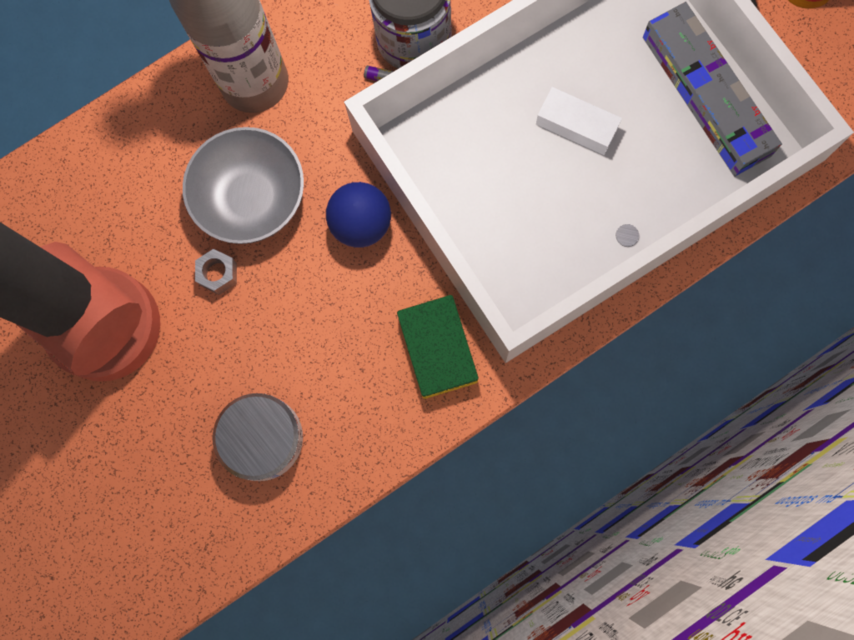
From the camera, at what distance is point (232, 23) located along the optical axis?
851mm

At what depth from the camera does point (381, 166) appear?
96.6cm

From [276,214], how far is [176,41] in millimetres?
1091

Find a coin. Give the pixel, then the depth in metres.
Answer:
[627,235], 0.980 metres

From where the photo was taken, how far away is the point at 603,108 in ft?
3.316

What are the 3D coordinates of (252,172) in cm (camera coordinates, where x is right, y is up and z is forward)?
(-18.6, 15.8, 101.0)

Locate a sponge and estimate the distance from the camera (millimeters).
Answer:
[438,347], 944 millimeters

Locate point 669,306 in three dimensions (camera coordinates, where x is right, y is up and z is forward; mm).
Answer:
(456, 26, 1780)

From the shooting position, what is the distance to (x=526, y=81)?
1020 mm

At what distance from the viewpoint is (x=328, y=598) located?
66.80 inches

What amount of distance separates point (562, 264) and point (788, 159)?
24.0cm

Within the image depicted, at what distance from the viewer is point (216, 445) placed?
3.026 ft

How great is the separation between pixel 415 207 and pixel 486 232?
0.101m

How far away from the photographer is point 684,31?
38.81 inches

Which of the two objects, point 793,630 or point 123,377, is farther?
point 123,377

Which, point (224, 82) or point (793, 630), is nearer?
point (793, 630)

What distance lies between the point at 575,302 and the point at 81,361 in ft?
1.520

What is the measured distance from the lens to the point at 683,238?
0.905 metres
